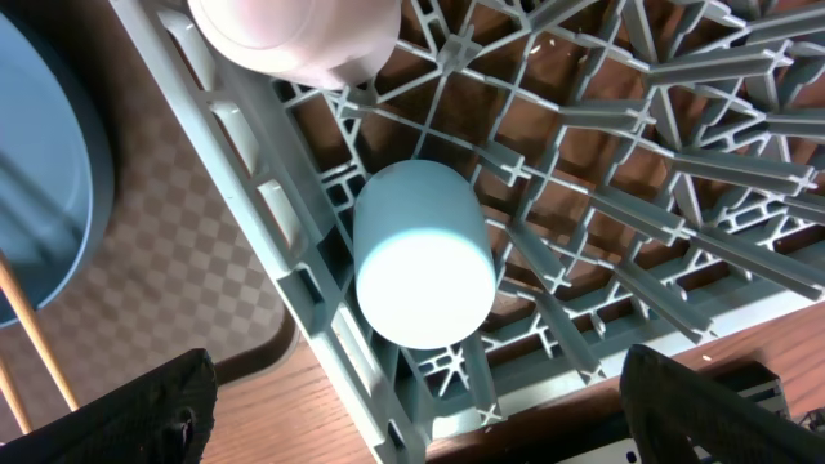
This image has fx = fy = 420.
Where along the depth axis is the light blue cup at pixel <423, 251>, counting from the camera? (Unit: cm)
Approx. 16.5 centimeters
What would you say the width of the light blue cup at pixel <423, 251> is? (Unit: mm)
Approx. 56 millimeters
